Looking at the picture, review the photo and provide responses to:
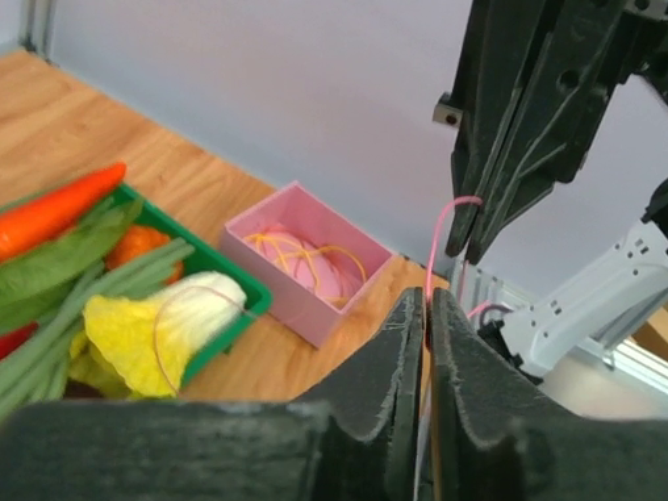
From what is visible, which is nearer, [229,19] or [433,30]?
[433,30]

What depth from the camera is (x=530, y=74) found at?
0.217 m

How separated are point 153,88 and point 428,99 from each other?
428 millimetres

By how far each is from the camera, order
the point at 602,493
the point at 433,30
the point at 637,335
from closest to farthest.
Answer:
the point at 602,493 → the point at 433,30 → the point at 637,335

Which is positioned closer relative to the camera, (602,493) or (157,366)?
(602,493)

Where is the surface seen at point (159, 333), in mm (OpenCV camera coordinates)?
(-144, 70, 515)

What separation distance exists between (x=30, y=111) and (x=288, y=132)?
0.333 m

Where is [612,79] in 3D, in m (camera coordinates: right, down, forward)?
(0.124, -0.077, 0.235)

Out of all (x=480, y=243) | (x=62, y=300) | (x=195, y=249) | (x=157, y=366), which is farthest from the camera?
(x=195, y=249)

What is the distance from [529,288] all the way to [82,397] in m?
0.682

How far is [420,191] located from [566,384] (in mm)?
369

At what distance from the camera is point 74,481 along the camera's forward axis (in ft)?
0.112

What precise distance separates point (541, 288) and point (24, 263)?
720 millimetres

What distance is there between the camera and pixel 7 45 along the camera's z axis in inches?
34.72

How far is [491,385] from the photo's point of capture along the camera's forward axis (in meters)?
0.082

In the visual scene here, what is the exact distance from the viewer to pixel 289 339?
68.9 centimetres

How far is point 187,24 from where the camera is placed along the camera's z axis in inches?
33.41

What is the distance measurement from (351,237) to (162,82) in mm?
394

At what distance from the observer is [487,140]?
215 mm

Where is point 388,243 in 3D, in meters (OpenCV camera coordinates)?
(0.094, -0.011, 0.957)

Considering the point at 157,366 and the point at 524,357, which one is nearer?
the point at 157,366

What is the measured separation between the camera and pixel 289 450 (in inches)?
1.43

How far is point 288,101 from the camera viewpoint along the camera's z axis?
2.846ft
